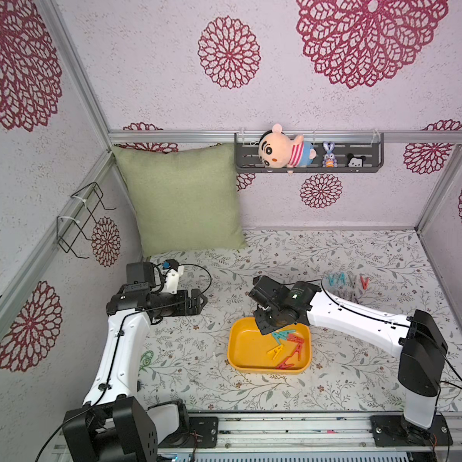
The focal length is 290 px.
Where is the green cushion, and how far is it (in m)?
(202, 186), 0.967 m
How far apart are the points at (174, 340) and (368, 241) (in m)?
0.841
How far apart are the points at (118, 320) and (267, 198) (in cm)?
78.9
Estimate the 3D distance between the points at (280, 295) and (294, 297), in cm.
5.5
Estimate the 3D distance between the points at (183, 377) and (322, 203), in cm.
83.1
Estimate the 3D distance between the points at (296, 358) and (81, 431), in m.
0.607
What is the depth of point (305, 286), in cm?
59.6
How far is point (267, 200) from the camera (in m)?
1.184
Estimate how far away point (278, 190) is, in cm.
115.0
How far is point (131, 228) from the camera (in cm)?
111.9
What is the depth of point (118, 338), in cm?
48.9
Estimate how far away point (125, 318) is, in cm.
52.3
